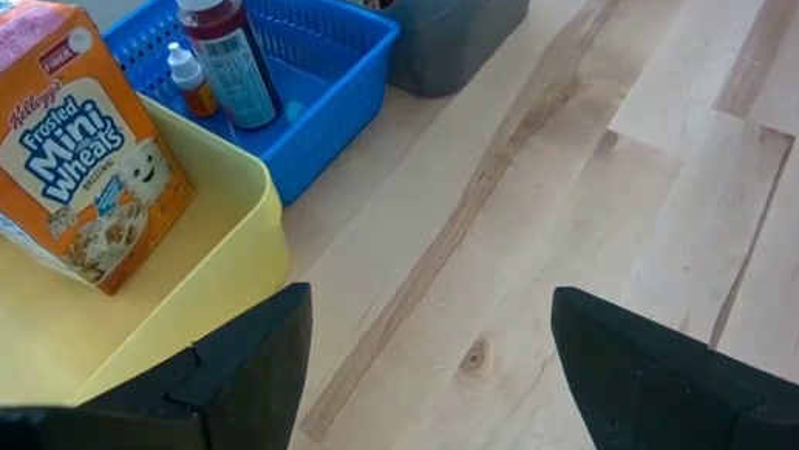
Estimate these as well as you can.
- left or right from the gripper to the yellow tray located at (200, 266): left
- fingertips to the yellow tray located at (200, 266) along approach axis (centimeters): 6.8
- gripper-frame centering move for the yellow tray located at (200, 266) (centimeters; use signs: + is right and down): [-7.9, 2.4]
